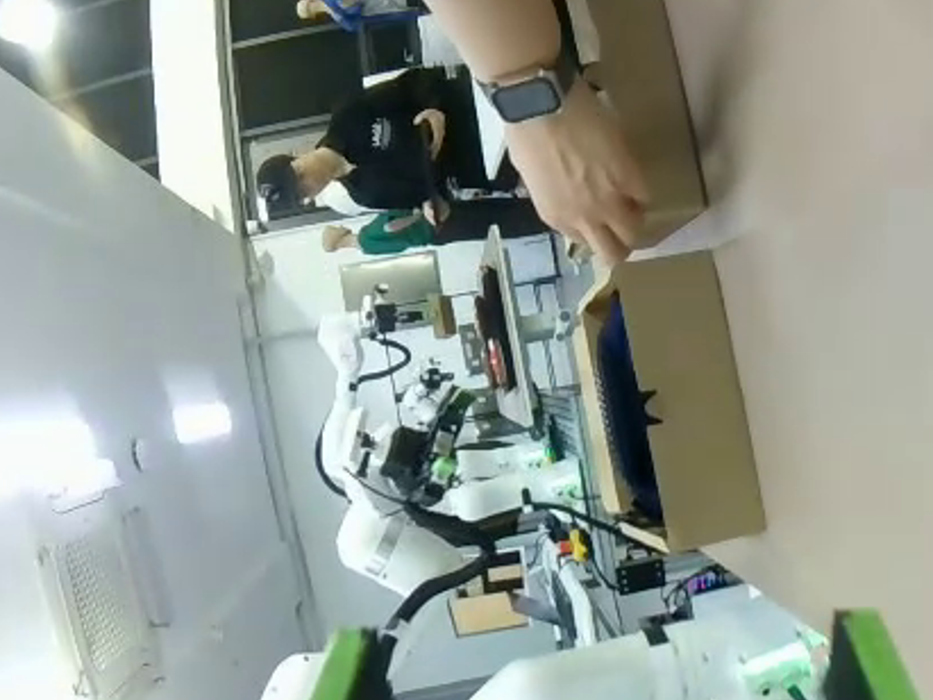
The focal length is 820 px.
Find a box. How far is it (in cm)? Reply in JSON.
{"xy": [679, 337], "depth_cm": 64.8}
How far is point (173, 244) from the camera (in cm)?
462.8
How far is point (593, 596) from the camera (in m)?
2.77
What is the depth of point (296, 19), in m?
5.56
